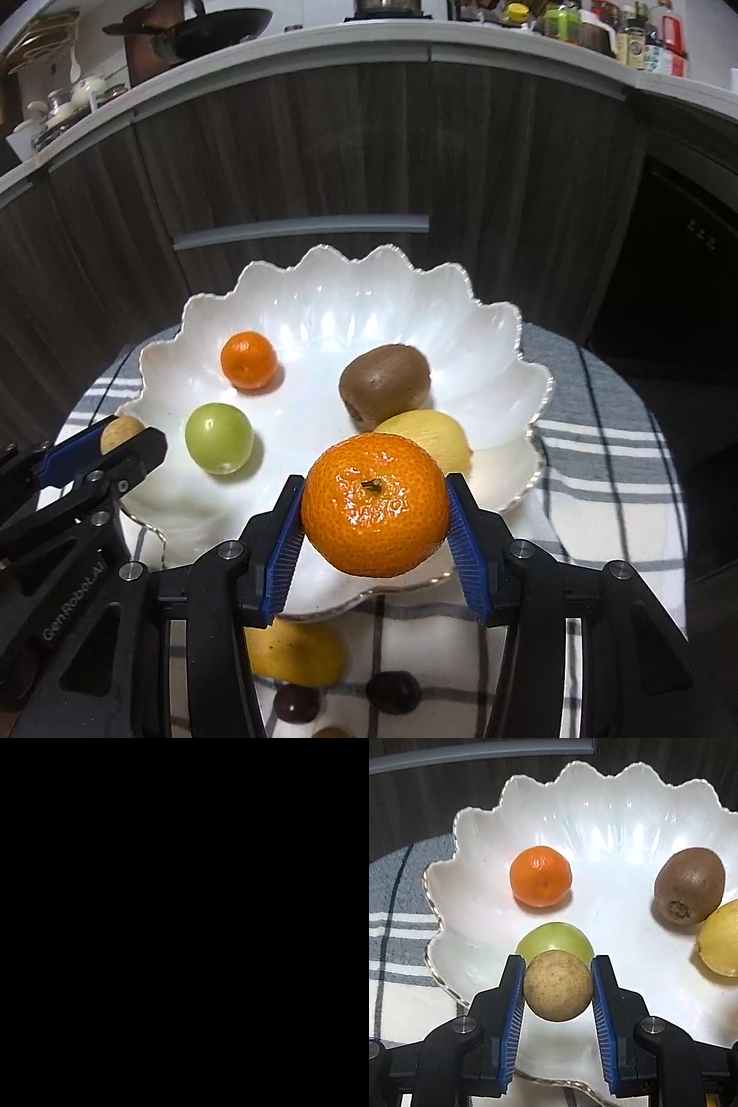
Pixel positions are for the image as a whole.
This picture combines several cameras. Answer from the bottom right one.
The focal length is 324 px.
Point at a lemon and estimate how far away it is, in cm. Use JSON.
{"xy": [737, 936], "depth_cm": 18.3}
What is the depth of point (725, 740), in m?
0.646
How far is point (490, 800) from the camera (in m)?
0.704
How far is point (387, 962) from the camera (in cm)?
21.9
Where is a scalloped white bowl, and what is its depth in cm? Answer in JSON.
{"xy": [613, 820], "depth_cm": 29.5}
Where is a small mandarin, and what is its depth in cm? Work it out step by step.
Position in the image: (540, 875)
Opposite edges: (533, 846), (548, 908)
Span in the image = sqrt((548 - 533)**2 + (908 - 846)**2) = 64 px
Physical span ~ 4.7 cm
Depth = focal length * physical span / span in the image = 324 * 4.7 / 64 = 23.8 cm
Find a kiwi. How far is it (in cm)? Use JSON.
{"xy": [689, 885], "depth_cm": 20.8}
